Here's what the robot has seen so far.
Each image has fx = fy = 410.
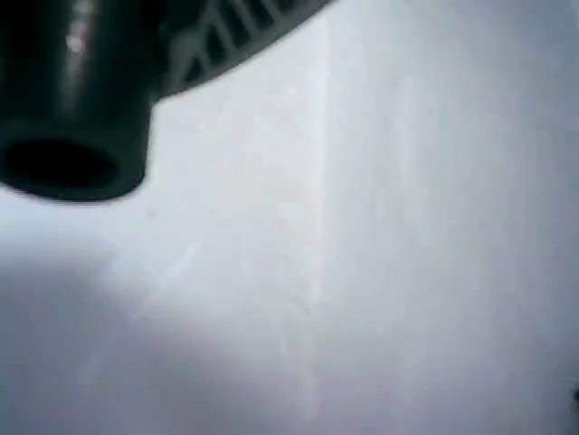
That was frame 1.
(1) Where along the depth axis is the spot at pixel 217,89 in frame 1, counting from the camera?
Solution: 6.5 centimeters or so.
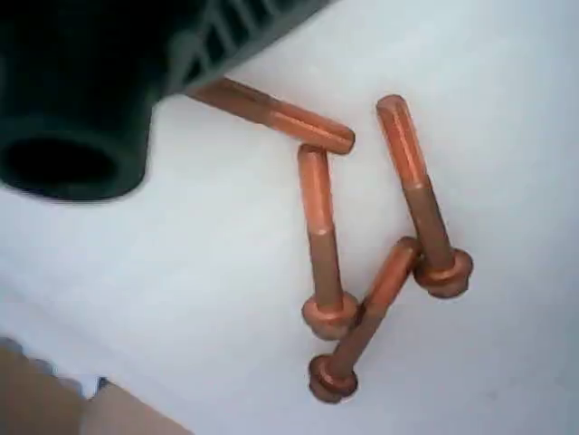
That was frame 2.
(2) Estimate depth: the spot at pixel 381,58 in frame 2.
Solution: Its depth is about 14.3 centimeters.
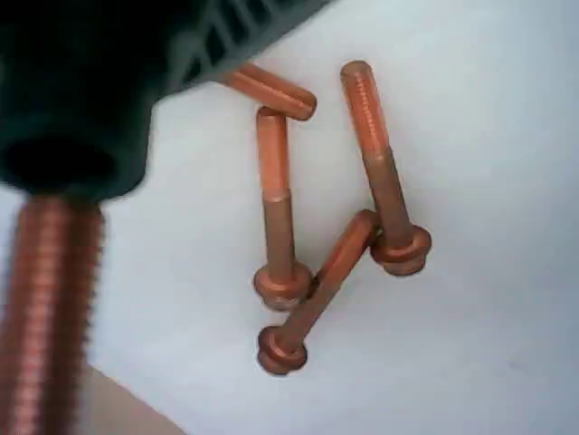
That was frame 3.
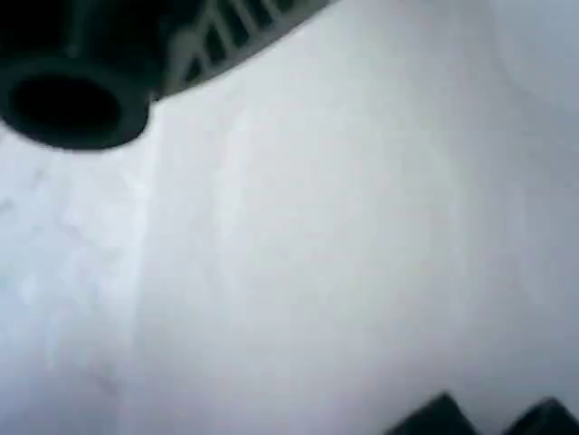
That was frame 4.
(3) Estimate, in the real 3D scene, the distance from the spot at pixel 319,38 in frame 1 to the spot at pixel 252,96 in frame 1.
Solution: Estimated: 2.1 centimeters.
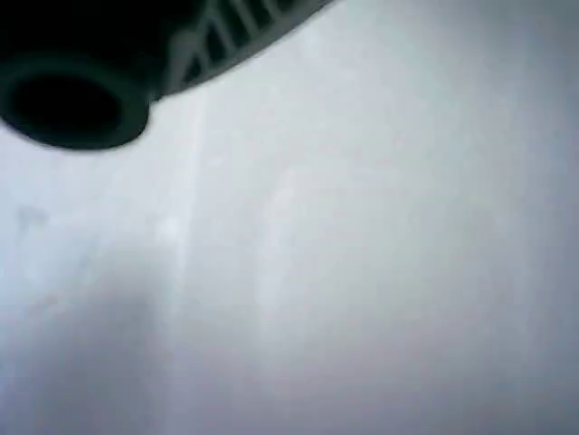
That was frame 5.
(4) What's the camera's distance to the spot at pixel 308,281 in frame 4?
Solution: 8.4 centimeters, roughly.
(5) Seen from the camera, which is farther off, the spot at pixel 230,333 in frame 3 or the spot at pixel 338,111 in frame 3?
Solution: The spot at pixel 230,333 in frame 3.
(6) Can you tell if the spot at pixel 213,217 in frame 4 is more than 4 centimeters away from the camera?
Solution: Yes
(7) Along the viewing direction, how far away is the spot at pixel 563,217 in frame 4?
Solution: 10.6 centimeters from the camera.
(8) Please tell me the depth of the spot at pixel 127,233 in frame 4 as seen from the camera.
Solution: The camera is 7.7 centimeters from the spot at pixel 127,233 in frame 4.
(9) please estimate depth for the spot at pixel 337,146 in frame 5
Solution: Around 7.6 centimeters.
